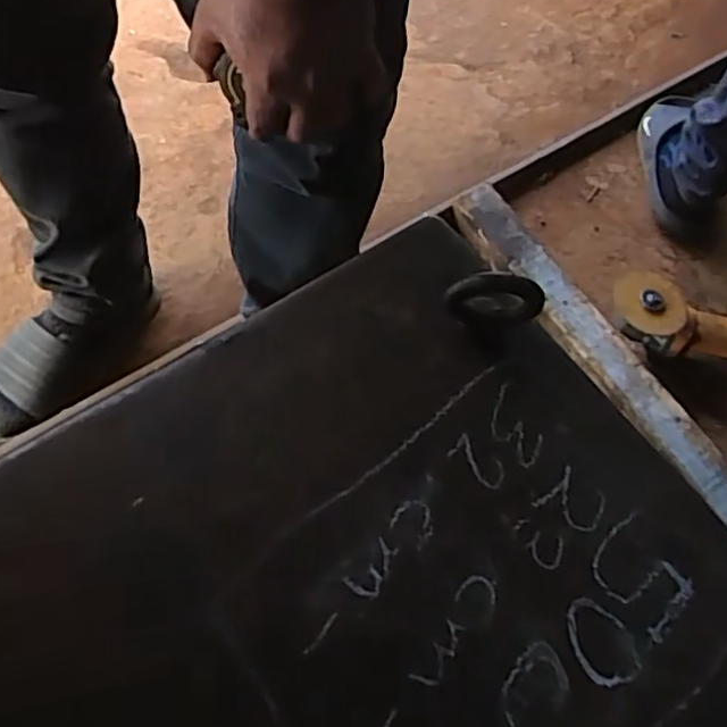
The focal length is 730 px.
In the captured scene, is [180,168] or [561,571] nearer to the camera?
[561,571]

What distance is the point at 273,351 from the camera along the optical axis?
0.30 m

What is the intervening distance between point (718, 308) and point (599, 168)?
272 mm

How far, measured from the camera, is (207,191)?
105.4 cm

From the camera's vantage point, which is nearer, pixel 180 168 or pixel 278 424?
pixel 278 424

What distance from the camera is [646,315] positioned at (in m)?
0.85

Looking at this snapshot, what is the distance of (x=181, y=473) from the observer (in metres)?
0.28

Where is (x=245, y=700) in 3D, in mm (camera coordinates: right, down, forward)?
(-36, 104, 261)

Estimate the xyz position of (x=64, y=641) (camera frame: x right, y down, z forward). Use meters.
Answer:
(-0.093, 0.084, 0.260)

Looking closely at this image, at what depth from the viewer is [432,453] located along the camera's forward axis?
0.961ft

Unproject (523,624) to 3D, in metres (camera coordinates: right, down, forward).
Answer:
(0.058, 0.089, 0.274)

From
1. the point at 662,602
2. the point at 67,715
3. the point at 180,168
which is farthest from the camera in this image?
the point at 180,168

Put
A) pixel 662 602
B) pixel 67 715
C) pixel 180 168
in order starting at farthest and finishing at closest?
pixel 180 168, pixel 662 602, pixel 67 715

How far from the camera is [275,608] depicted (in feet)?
0.89

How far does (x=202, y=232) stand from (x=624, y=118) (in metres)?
0.67

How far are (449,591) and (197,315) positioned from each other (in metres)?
0.71

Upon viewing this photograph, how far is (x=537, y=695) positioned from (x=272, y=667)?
9.0cm

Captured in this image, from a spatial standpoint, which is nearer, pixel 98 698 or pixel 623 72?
pixel 98 698

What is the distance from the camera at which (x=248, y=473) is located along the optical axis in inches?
11.22

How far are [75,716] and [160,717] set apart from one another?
25mm

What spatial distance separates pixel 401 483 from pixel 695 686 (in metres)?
0.12

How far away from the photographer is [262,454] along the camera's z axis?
28.8 cm

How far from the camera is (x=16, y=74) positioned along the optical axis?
0.54 m
